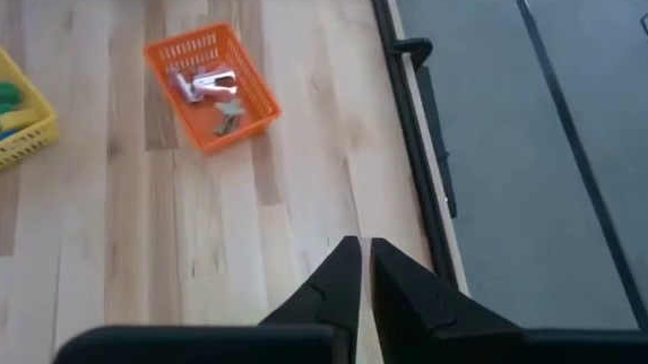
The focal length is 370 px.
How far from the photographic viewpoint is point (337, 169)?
51.5 cm

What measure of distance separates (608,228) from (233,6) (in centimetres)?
189.9

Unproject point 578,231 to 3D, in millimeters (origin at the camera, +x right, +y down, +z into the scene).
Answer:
(1153, 223, 1627)

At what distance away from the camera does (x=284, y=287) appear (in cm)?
44.6

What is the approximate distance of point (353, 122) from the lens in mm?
545

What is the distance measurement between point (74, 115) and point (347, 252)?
49.4 cm

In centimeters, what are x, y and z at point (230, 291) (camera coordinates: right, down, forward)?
(-11.0, 12.9, 43.2)

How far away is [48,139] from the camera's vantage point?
0.427 metres

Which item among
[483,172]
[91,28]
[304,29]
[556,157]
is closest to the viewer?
[91,28]

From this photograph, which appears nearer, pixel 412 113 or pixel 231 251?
pixel 231 251

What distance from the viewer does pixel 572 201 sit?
167.6cm

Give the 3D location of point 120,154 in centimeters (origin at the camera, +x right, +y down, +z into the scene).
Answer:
(-25.1, -3.4, 45.6)

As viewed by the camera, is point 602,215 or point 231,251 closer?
point 231,251

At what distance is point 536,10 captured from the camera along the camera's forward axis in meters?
2.073

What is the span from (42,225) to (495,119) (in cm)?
177.2

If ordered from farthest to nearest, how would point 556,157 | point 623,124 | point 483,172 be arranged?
point 623,124 > point 556,157 > point 483,172

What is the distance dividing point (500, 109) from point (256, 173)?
1.620 meters

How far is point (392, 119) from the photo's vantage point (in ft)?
1.847

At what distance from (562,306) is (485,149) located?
2.399ft

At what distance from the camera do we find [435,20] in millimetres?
1859

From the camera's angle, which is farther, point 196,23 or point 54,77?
point 196,23

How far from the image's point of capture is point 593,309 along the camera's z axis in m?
1.510

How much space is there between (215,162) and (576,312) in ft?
5.444
